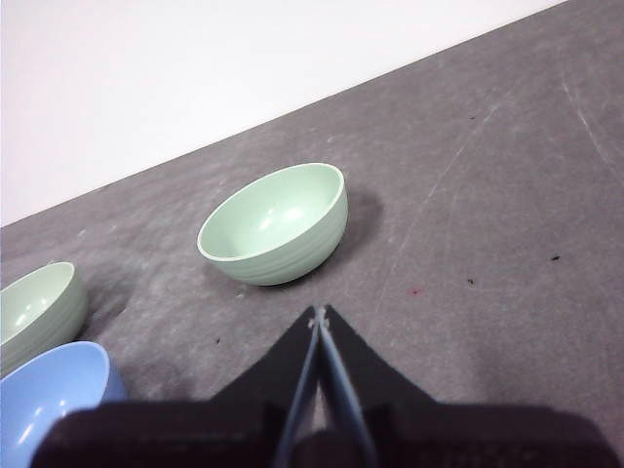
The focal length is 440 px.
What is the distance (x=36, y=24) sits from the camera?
711 mm

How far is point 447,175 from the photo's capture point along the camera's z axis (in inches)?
16.06

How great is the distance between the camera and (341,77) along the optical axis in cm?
72.9

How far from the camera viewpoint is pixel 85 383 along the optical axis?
0.323 metres

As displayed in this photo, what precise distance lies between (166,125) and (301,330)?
765 millimetres

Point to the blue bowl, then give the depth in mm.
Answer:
[55,404], 327 mm

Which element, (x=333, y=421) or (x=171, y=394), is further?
(x=171, y=394)

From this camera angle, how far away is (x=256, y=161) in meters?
0.643

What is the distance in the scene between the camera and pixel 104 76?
750 millimetres

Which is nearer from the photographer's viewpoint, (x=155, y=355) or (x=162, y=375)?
(x=162, y=375)

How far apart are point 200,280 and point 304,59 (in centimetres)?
44.0

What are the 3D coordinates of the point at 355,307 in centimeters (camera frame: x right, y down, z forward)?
(2.6, 5.4, 31.8)

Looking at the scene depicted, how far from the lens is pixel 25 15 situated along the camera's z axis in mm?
704

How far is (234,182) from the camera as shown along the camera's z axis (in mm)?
612

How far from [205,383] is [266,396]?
26.0cm

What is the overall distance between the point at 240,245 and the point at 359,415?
34.6cm

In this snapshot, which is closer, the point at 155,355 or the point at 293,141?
the point at 155,355

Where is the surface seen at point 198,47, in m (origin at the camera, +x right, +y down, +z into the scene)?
(-0.196, -0.300, 0.714)
